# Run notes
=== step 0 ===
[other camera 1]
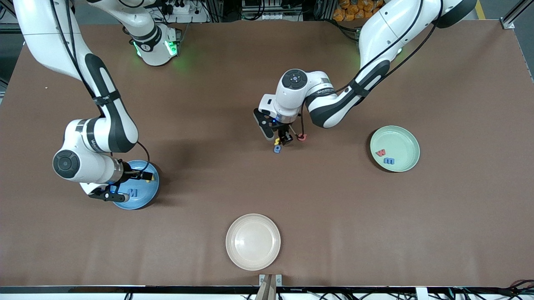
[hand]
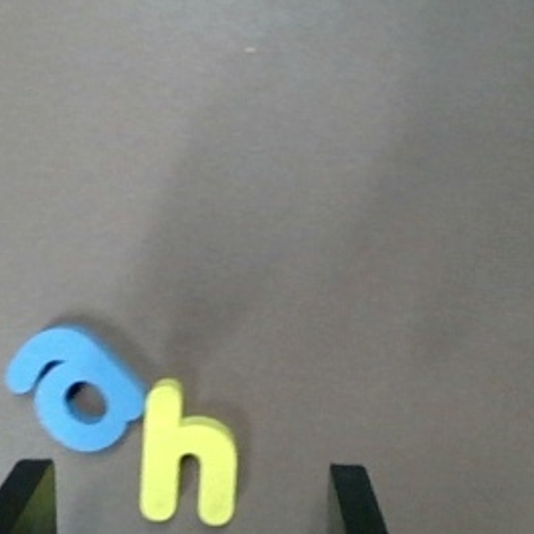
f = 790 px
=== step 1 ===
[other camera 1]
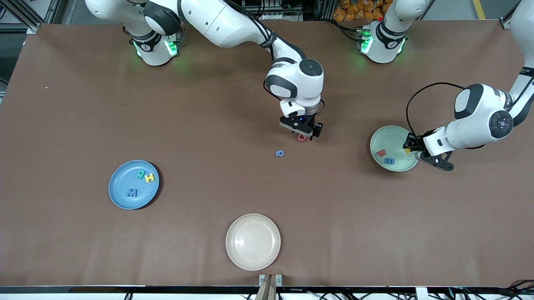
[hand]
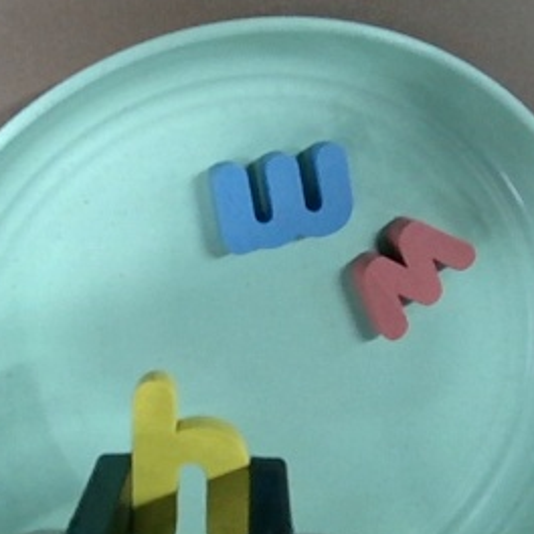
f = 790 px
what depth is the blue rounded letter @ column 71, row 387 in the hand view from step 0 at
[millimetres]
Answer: About 194 millimeters.
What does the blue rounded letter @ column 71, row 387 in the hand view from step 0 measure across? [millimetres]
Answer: It measures about 33 millimeters.
